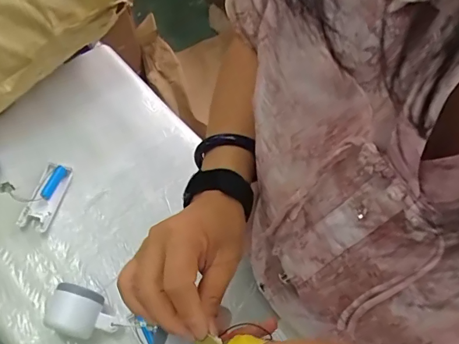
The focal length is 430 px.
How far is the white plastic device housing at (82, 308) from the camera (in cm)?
50.6
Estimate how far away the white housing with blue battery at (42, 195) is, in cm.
58.2
